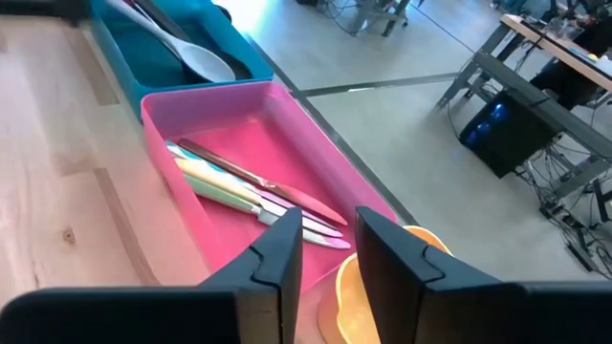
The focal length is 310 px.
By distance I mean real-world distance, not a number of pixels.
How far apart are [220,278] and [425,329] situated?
1.64 inches

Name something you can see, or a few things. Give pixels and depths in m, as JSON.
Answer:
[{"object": "white spoon", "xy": [204, 62], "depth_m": 0.442}]

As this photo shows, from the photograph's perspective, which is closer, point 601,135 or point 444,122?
point 601,135

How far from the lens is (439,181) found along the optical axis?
2.099 meters

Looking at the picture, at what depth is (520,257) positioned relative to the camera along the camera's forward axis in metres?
1.885

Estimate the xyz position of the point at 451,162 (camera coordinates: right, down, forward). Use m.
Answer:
(1.097, -0.051, 2.305)

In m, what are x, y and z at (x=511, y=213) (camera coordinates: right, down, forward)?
(1.449, 0.307, 2.159)

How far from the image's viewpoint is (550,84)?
233.3 cm

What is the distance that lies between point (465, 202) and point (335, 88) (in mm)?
1227

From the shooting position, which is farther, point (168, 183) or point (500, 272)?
point (500, 272)

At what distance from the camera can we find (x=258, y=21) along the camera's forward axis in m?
2.659

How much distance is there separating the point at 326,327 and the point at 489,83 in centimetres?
302.0

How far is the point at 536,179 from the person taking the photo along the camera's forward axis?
2560 millimetres

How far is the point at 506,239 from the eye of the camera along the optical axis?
195.3 centimetres

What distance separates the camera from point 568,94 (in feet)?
7.407

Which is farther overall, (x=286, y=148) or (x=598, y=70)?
(x=598, y=70)

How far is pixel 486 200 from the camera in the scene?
215.5 centimetres
